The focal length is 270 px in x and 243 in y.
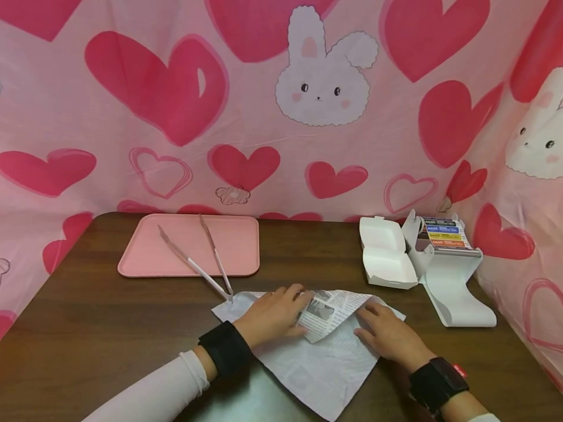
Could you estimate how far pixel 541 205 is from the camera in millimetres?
526

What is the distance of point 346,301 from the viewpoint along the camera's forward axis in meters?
0.550

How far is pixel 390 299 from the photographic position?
629 mm

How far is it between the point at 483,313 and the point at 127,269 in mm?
769

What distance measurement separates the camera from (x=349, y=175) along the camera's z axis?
0.666 meters

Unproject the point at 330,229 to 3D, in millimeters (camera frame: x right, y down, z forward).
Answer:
(149, 61, 814)

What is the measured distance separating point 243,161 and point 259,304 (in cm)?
33.7

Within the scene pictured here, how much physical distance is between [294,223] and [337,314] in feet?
1.142

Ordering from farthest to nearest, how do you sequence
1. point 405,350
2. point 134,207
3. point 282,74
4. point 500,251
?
point 134,207 → point 500,251 → point 282,74 → point 405,350

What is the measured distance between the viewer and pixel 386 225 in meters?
0.790

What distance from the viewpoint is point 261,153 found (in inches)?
23.90

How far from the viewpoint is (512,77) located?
1.879 feet

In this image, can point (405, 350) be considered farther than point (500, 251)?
No

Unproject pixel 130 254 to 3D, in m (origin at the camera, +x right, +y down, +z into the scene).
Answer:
(-0.339, 0.108, 0.634)

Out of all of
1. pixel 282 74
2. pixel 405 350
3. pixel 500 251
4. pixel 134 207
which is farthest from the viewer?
pixel 134 207

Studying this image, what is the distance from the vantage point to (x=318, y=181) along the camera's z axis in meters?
0.685

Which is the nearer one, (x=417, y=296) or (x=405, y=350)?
(x=405, y=350)

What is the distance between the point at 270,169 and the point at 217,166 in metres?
0.122

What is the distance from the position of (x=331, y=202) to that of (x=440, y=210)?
1.168 ft

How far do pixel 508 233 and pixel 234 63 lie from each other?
2.241 ft

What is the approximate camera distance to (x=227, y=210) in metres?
0.760

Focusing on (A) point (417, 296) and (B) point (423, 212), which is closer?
(A) point (417, 296)

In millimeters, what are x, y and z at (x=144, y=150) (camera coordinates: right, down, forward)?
(-301, -149, 619)
